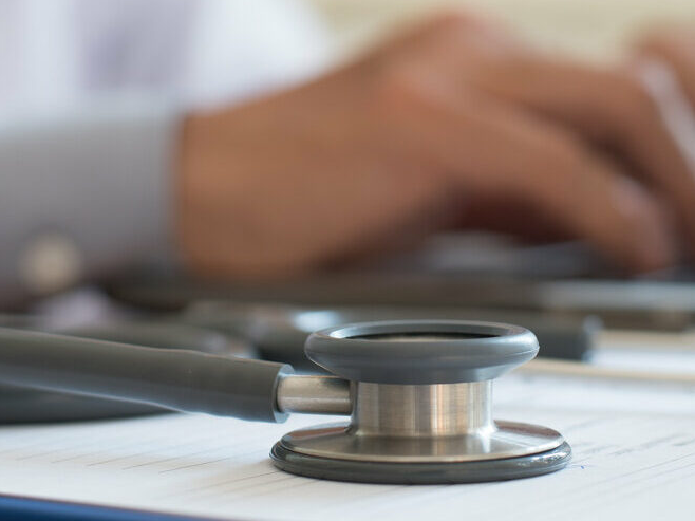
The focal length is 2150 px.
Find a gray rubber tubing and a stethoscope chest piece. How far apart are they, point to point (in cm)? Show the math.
Gray rubber tubing: pixel (64, 365), depth ≈ 32.8 cm
Stethoscope chest piece: pixel (421, 408), depth ≈ 30.5 cm
Gap across the image ≈ 5.4 cm
Depth gap = 32.8 - 30.5 = 2.3 cm
Distance = √(gap across the image² + depth gap²) = √(5.4² + 2.3²) = 5.9 cm
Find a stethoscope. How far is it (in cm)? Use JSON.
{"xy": [373, 373], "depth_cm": 30.2}
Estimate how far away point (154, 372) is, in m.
0.320
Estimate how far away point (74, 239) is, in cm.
61.5
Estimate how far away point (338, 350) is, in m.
0.302
